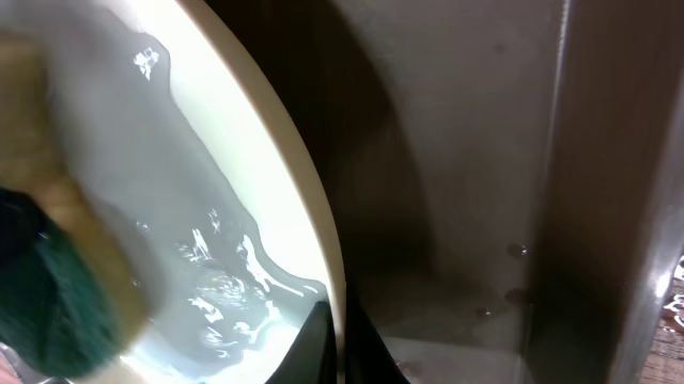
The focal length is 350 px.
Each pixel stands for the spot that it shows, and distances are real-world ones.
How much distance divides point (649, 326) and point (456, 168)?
1.96 inches

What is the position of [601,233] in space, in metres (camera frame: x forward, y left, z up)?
(0.064, -0.049, -0.008)

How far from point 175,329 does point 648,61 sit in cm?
14.8

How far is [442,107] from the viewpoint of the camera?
0.066 meters

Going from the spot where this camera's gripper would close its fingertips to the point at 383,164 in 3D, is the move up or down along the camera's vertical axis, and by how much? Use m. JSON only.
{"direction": "up", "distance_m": 0.041}

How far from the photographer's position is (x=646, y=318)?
0.068m

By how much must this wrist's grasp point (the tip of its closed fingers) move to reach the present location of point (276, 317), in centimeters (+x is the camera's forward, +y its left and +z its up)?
(0.7, 1.8, -0.2)

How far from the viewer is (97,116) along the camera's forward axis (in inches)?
3.77

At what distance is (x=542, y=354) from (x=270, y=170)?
0.249 feet

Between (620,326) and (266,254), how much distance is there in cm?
8.1

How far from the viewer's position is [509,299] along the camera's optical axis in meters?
0.077

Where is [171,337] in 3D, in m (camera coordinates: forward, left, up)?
(0.129, 0.063, -0.055)

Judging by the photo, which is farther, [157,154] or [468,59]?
[157,154]

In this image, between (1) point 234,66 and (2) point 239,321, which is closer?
(1) point 234,66

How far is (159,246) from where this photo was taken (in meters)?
0.112

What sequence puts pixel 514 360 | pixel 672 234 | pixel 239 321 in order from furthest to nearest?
pixel 239 321 > pixel 514 360 > pixel 672 234

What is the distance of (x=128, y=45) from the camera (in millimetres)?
81

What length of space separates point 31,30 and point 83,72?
0.060 feet

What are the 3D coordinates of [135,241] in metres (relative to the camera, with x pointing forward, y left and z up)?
(0.115, 0.068, -0.017)

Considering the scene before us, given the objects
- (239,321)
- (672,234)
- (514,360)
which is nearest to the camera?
(672,234)

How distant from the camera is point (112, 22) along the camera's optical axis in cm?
7.9

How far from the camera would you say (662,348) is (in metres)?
0.070

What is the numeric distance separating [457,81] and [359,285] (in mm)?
56

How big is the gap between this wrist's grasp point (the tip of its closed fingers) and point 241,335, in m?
0.038

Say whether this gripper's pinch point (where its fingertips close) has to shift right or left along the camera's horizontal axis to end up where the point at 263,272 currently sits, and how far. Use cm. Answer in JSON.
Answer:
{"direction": "left", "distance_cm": 2.1}

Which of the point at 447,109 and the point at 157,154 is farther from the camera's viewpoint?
the point at 157,154

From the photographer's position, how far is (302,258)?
8.7cm
